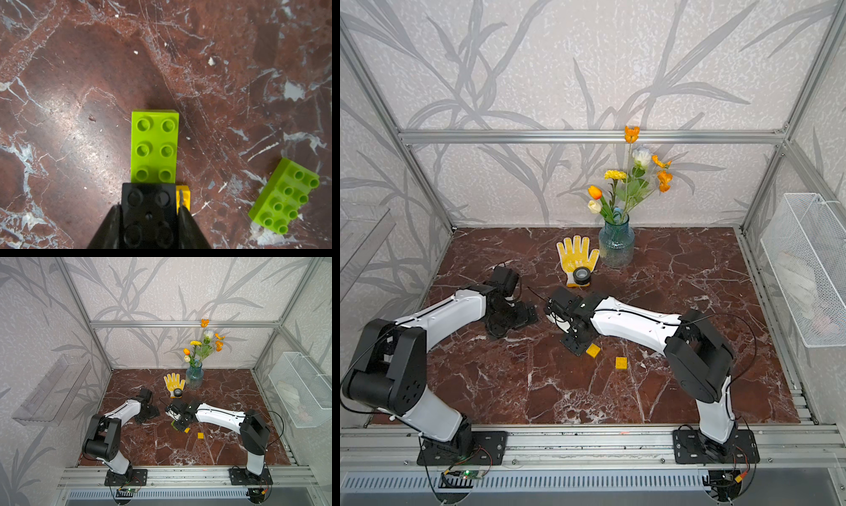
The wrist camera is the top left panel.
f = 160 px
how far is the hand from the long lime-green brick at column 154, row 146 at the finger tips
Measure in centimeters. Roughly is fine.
4 centimeters.
